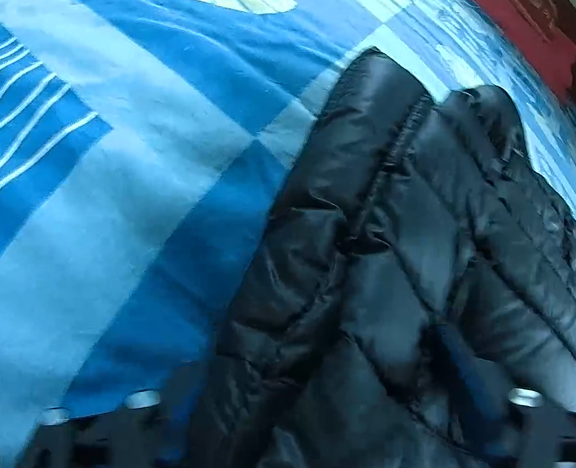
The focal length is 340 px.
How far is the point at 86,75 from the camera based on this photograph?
0.369 feet

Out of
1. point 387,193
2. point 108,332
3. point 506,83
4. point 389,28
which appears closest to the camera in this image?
point 108,332

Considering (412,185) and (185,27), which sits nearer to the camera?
(412,185)

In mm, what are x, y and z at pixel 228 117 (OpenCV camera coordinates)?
(-27, -50, 141)

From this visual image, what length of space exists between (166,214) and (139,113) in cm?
4.4

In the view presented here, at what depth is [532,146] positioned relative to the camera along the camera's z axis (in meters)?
0.40

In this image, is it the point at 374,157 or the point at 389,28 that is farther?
the point at 389,28

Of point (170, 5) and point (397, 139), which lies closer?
point (397, 139)

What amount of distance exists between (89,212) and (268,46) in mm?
131

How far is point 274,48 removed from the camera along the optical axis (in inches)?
6.78

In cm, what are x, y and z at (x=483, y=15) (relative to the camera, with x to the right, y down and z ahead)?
(61.4, -74.3, 81.7)

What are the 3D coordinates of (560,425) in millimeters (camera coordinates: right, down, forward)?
(60, 44, 49)

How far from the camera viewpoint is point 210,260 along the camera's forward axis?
0.383 ft

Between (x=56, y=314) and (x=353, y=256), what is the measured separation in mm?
96

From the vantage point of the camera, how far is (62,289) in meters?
0.09

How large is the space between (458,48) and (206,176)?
0.45m

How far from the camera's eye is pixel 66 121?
0.10 metres

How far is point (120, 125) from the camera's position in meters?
0.12

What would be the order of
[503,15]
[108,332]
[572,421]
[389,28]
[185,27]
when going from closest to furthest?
1. [572,421]
2. [108,332]
3. [185,27]
4. [389,28]
5. [503,15]

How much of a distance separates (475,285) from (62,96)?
0.611ft

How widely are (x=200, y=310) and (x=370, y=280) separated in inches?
2.22

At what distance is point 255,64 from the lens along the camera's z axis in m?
0.16

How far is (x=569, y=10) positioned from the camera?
914mm
